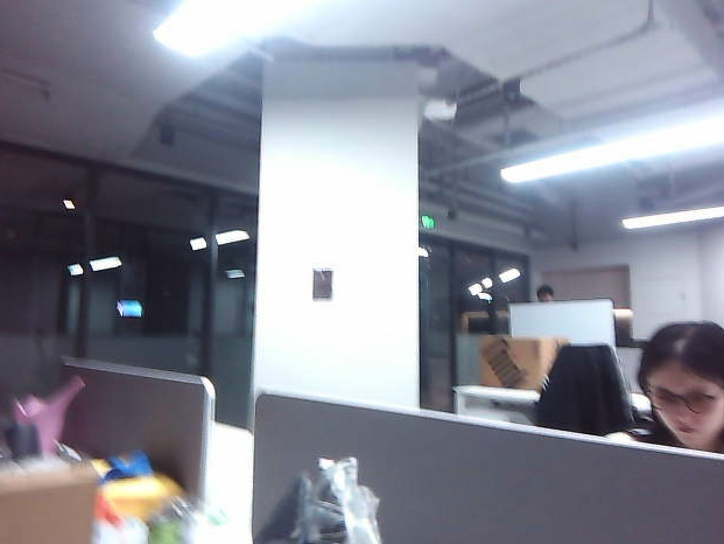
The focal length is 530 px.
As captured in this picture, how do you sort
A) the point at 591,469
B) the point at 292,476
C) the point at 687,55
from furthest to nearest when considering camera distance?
the point at 687,55, the point at 292,476, the point at 591,469

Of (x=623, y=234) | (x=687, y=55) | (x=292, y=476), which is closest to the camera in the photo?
(x=292, y=476)

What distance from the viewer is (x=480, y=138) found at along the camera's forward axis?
426.9 centimetres

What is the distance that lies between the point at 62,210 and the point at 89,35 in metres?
1.684

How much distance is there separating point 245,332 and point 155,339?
2.279ft

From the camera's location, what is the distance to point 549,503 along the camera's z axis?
2.077ft

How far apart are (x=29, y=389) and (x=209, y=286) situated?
138.2 centimetres

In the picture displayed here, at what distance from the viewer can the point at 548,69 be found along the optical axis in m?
2.923

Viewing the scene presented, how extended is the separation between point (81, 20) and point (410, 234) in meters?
1.820

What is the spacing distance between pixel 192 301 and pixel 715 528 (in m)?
4.023

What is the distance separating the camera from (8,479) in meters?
0.782

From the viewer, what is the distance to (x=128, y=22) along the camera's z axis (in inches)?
92.04

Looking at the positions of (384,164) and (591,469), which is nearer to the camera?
(591,469)

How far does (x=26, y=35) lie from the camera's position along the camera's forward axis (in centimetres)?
238.4

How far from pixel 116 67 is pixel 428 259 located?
11.449 ft

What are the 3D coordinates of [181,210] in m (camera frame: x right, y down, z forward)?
(-1.419, -0.481, 4.179)

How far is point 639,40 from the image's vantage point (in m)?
2.649

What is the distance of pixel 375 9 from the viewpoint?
2.413 metres

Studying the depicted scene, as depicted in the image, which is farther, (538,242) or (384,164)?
(538,242)

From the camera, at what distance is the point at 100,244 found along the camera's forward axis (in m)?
3.839

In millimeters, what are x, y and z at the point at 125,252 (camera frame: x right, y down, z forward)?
(-1744, -142, 3932)

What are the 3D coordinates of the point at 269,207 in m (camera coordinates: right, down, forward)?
(-0.520, -0.366, 2.996)

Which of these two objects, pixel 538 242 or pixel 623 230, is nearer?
pixel 623 230
